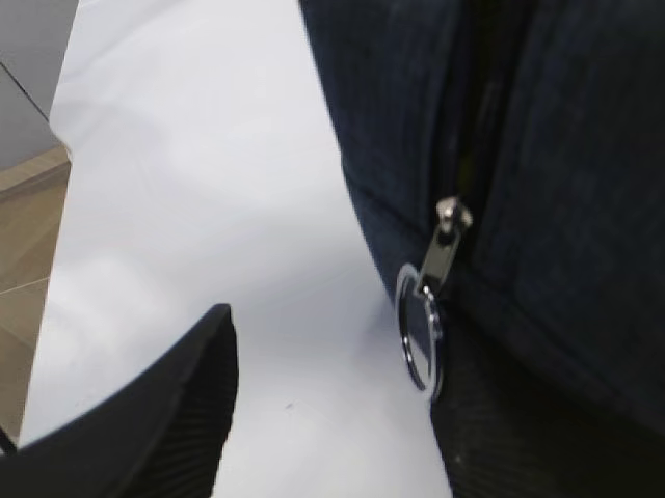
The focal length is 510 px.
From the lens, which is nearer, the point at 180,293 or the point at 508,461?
the point at 508,461

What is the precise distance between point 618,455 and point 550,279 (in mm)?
27

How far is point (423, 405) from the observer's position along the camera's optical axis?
183mm

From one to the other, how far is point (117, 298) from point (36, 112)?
1.217 meters

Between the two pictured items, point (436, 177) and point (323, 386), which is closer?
point (436, 177)

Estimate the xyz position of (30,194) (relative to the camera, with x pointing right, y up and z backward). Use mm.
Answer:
(-731, 85, -1235)

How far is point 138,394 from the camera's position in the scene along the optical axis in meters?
0.080

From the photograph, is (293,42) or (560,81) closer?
(560,81)

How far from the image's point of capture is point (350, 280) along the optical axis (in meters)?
0.219

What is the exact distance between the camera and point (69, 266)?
263 mm

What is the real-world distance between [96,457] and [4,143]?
1.427 metres

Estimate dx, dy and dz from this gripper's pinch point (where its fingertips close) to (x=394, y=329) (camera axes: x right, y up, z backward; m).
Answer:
(0.024, -0.014, -0.079)

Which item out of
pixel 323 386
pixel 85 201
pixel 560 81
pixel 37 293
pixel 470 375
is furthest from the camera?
pixel 37 293

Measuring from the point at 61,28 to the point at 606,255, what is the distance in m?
1.355

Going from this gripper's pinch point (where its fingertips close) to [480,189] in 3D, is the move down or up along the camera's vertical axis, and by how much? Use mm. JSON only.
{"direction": "up", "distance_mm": 33}

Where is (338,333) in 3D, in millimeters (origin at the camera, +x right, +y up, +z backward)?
(1, -42, -205)

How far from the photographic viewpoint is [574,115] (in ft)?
0.201

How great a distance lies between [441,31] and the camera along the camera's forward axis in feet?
0.238

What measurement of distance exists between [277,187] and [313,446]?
0.133 meters

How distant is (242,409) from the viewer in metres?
0.193

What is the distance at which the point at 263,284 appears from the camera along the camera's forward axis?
0.228m

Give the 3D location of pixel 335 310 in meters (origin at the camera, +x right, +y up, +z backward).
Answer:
(0.000, -0.034, -0.212)

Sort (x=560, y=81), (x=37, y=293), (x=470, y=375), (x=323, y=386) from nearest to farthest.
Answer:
(x=560, y=81), (x=470, y=375), (x=323, y=386), (x=37, y=293)

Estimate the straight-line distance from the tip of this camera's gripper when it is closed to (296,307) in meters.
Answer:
0.097

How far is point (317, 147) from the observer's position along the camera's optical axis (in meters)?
0.278

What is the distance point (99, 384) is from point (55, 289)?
6.7 cm

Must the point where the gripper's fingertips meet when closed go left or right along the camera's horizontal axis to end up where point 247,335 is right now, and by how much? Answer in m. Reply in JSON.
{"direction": "left", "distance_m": 0.035}
